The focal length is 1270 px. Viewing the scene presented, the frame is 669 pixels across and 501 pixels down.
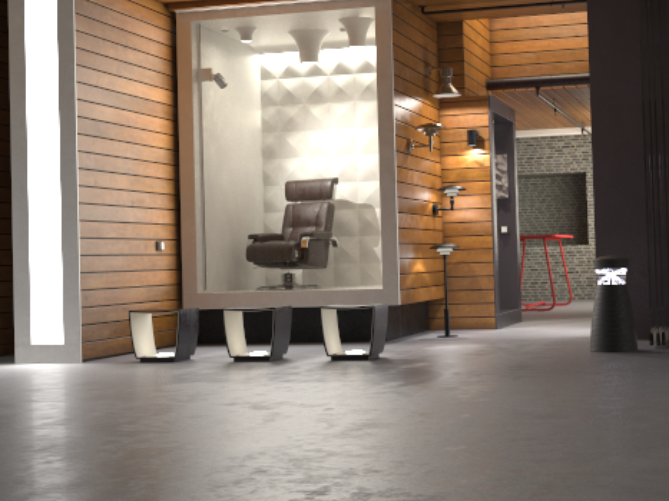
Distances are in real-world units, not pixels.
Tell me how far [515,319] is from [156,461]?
8984 millimetres

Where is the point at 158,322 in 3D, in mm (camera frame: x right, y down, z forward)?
(-1514, 623, 11146)

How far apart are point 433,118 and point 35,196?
4.09m

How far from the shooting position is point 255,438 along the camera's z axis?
5228 mm

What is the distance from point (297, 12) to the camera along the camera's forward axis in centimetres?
1120

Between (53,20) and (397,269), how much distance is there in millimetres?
3465

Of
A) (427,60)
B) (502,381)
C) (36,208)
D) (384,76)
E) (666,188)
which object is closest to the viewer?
(502,381)

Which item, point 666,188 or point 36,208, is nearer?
point 666,188

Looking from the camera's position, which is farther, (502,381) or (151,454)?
(502,381)

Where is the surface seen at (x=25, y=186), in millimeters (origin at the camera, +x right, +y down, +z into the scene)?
(-2385, -497, 10037)

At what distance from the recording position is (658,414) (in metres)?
5.48

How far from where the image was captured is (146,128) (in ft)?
36.2

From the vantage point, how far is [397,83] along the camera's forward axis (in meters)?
11.1

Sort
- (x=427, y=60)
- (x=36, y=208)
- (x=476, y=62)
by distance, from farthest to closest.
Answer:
(x=476, y=62) → (x=427, y=60) → (x=36, y=208)

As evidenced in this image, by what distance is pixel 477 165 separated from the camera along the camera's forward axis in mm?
12447

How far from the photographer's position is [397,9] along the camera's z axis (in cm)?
1116

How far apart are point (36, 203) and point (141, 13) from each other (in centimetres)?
204

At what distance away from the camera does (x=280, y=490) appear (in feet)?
13.2

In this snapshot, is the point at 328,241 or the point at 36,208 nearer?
the point at 36,208

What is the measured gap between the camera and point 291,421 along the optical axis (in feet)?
18.9

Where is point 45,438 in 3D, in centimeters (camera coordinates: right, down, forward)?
(-122, 79, 550)

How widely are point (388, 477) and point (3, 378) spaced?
16.7 feet

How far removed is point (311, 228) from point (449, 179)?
1450mm
